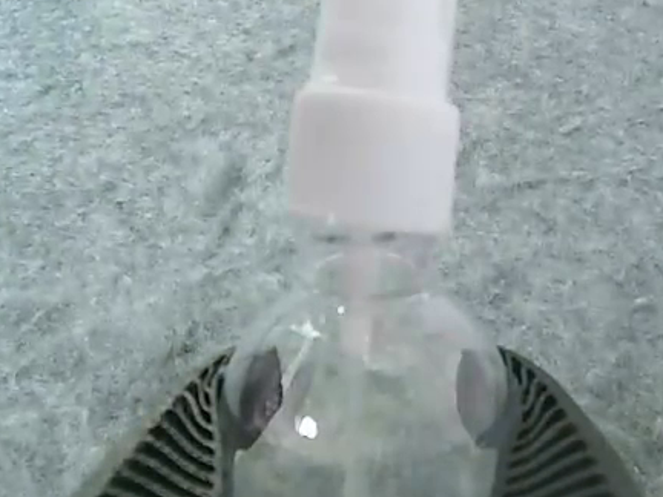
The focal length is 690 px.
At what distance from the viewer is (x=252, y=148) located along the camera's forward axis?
0.273 meters

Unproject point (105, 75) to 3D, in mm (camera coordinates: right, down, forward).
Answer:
(-93, -72, 296)

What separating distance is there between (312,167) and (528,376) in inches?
1.96

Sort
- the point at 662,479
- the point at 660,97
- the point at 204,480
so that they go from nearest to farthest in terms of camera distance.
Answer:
1. the point at 204,480
2. the point at 662,479
3. the point at 660,97

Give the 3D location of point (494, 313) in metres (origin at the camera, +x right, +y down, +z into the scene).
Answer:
(0.056, 0.022, 0.233)

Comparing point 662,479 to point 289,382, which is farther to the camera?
point 662,479

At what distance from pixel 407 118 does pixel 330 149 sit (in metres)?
0.013

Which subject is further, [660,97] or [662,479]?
[660,97]

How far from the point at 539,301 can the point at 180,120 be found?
15.6 cm

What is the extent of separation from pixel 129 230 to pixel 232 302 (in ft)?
0.159

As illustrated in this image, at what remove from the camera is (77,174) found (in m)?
0.270

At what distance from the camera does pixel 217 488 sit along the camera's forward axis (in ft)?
0.311

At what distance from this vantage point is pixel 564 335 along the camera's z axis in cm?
22.9

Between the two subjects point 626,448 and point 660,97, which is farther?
point 660,97

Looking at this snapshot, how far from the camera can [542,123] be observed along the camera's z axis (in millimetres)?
280

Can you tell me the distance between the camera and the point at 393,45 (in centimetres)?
10.4

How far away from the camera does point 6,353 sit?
0.767ft

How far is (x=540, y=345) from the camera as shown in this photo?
0.227 meters

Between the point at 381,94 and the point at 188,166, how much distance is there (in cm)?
17.7

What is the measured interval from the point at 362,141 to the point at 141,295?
156mm

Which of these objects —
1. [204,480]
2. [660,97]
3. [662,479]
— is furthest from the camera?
[660,97]

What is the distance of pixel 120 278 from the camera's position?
0.804 feet

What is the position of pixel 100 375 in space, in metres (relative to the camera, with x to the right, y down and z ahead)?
(-0.072, 0.040, 0.228)
